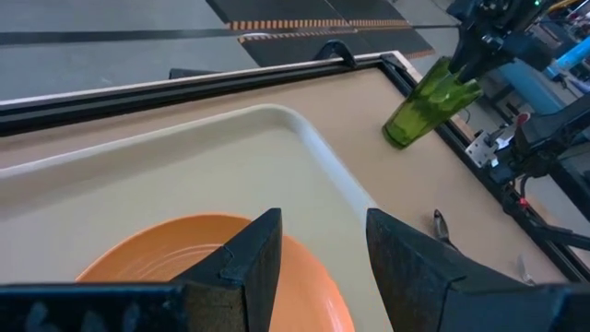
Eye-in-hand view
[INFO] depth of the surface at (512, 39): 392 mm
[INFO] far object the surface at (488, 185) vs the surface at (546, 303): The surface at (488, 185)
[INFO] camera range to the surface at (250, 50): 2341 mm
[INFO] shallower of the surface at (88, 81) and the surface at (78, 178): The surface at (78, 178)
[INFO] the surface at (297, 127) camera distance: 455 mm
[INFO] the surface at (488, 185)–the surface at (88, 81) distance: 1807 mm
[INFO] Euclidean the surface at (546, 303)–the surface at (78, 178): 352 mm
